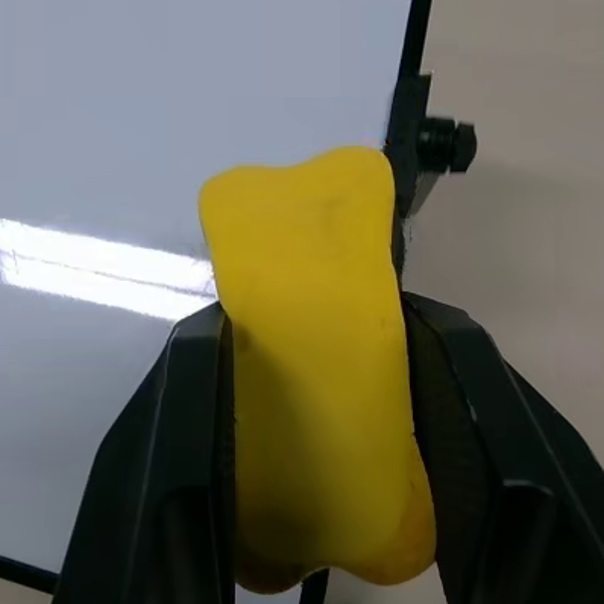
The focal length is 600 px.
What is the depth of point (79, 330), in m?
0.149
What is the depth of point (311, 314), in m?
0.089
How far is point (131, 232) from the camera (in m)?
0.154
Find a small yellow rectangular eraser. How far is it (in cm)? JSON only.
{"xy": [316, 358], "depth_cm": 8.7}
